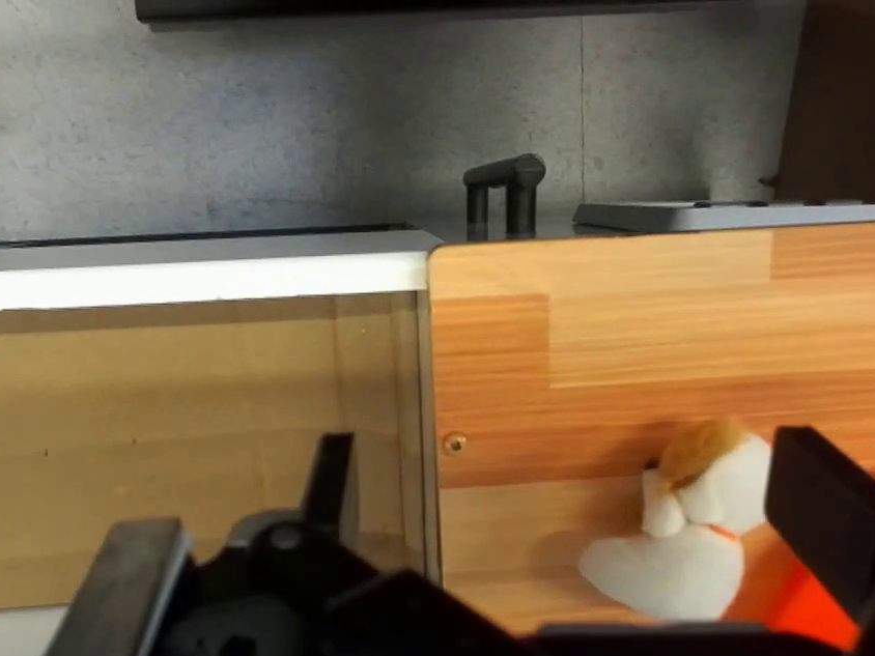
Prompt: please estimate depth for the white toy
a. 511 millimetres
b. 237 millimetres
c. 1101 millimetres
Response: b. 237 millimetres

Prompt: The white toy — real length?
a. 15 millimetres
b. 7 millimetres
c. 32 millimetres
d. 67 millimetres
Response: d. 67 millimetres

